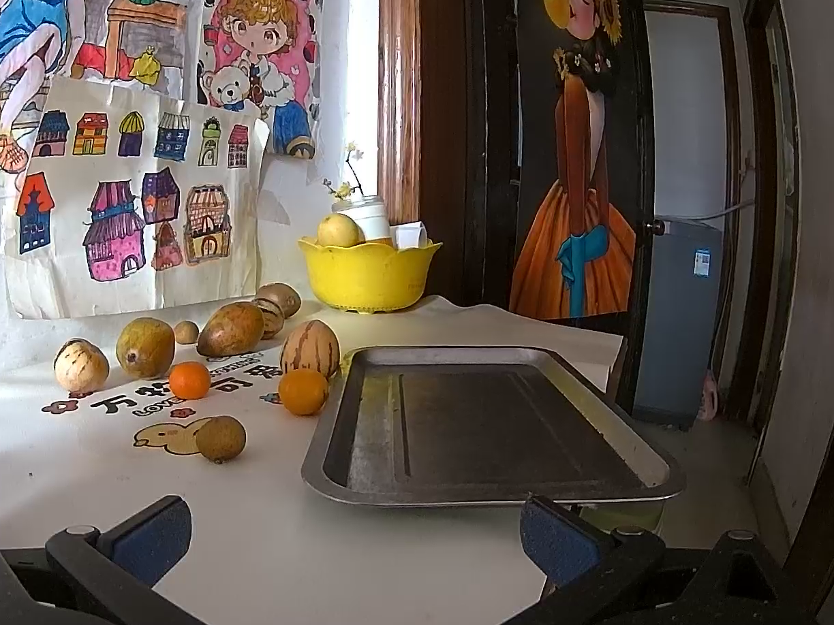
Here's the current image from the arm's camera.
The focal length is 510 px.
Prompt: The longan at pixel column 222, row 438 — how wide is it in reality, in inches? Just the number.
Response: 1.1

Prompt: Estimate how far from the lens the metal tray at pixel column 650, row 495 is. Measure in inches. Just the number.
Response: 8.4

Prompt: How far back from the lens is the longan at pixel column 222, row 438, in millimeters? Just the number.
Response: 285

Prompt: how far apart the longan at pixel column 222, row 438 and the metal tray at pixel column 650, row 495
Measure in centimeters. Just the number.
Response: 23.2

